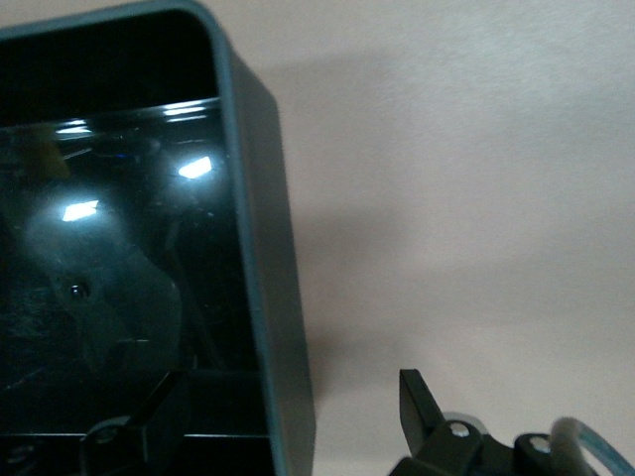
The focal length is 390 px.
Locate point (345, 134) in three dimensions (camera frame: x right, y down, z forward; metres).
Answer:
(0.014, -0.057, 0.208)

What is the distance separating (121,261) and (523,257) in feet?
0.770

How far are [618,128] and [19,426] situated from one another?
16.58 inches

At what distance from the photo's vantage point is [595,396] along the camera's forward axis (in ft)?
0.715

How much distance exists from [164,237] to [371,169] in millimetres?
128

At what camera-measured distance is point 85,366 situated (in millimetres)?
256

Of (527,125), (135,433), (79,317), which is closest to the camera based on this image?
(135,433)

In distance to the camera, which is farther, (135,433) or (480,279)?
(480,279)

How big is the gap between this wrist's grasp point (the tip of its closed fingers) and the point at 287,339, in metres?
0.017

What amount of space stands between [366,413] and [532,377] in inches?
3.96

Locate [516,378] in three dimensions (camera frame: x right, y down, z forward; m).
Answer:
(0.115, 0.081, 0.223)

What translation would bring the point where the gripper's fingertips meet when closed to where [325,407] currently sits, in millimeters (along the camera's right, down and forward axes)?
(15, 48, 81)

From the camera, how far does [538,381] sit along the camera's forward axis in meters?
0.221

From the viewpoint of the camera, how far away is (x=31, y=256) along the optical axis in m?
0.243

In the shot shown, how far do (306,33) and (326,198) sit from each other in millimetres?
88

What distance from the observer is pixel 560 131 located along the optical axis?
0.192 meters

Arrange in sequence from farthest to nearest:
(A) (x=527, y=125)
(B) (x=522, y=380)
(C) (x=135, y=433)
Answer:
(B) (x=522, y=380)
(A) (x=527, y=125)
(C) (x=135, y=433)

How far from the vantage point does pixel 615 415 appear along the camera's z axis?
218mm

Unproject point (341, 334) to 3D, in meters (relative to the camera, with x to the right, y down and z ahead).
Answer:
(0.013, 0.058, 0.233)

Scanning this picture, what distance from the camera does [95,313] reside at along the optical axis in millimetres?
246

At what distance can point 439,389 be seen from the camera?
23.1 cm

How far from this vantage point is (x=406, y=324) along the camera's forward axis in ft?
0.740

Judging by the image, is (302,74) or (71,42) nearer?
(71,42)

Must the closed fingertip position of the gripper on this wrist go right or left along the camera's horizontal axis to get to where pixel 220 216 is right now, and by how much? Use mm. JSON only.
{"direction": "left", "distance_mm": 46}

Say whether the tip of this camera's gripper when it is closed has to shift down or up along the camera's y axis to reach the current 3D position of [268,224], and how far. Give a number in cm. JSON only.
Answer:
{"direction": "up", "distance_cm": 6.5}

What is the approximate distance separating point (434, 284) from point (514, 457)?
0.124 meters

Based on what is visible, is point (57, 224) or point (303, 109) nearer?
point (303, 109)
